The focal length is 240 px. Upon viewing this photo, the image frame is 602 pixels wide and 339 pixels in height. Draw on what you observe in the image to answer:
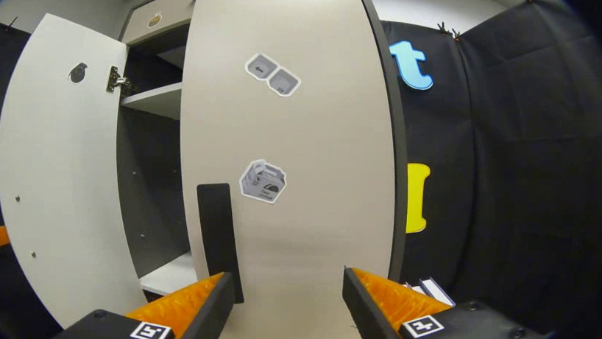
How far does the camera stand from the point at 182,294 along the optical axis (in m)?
0.100

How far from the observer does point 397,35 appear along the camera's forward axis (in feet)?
3.043

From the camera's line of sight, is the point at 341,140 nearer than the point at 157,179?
Yes

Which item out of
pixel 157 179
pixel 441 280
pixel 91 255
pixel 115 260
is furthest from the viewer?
pixel 441 280

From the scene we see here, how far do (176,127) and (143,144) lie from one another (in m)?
0.162

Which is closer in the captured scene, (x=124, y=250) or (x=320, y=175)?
(x=320, y=175)

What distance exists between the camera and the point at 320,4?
0.967 feet

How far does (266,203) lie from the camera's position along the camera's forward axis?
0.947 feet

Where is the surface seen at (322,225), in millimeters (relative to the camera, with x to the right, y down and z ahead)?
(28, 80, 289)

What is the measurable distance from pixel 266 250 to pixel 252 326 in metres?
0.170

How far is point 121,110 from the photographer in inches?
14.27

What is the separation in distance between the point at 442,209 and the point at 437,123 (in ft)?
1.409

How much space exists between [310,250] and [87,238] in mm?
367

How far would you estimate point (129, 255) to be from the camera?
0.359 metres

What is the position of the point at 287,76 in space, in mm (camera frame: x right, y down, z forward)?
(-16, -139, 289)

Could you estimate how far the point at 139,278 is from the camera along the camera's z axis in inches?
14.91

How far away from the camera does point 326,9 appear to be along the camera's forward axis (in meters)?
0.294

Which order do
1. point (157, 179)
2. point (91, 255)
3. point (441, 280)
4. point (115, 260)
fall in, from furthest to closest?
point (441, 280) > point (157, 179) > point (115, 260) > point (91, 255)

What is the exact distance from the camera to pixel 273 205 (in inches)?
11.37

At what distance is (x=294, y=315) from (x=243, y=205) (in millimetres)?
206

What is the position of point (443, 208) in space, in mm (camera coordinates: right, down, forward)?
(641, 199, 911)

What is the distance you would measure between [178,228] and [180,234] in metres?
0.026

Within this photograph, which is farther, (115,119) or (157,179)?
(157,179)
